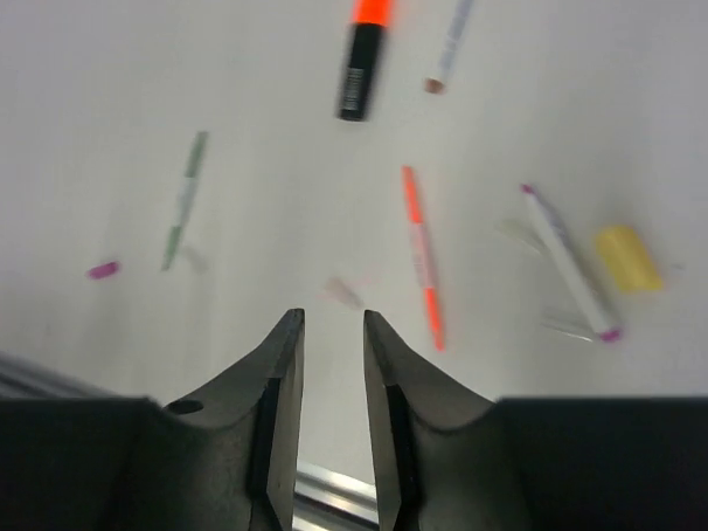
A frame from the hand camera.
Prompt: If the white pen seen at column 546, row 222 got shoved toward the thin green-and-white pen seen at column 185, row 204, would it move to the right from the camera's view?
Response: no

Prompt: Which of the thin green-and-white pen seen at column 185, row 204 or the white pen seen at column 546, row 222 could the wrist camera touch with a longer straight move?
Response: the thin green-and-white pen

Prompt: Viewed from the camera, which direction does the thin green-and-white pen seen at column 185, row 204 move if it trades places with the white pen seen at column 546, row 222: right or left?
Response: right

